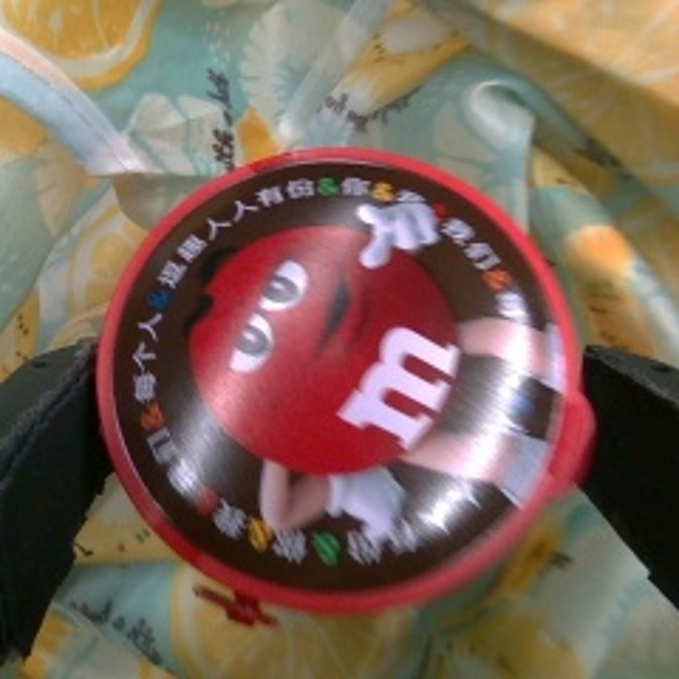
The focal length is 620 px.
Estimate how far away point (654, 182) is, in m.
0.123
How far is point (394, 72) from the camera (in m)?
0.153
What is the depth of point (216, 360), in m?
0.081
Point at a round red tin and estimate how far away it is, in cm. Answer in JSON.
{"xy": [338, 380], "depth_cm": 7.8}
